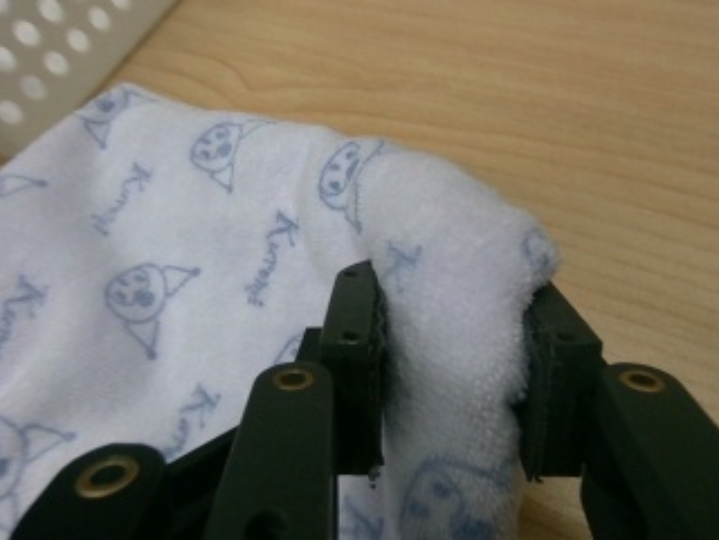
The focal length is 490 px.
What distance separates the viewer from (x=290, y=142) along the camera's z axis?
0.483ft

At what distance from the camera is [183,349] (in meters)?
0.13

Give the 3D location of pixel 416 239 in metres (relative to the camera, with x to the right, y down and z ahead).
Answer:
(0.011, -0.006, 0.091)

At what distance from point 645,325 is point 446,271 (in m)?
0.07

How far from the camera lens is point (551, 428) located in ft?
0.24

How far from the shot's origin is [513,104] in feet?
0.56

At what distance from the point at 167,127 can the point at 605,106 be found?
0.15 metres

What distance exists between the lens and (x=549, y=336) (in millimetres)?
72

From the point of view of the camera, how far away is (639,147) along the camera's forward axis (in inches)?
5.85

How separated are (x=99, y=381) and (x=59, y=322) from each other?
0.066ft

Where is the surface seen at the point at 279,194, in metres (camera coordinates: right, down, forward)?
(-0.022, -0.021, 0.140)

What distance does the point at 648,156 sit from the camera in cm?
14.6

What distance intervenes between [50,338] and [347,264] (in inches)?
3.07

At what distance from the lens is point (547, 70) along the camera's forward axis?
6.82 inches

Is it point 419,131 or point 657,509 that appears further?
point 419,131

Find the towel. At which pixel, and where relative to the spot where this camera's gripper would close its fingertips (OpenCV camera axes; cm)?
(144, 271), offset (-7.8, -0.6, 3.3)

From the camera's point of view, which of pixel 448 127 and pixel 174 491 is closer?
pixel 174 491

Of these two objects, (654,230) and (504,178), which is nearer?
(654,230)
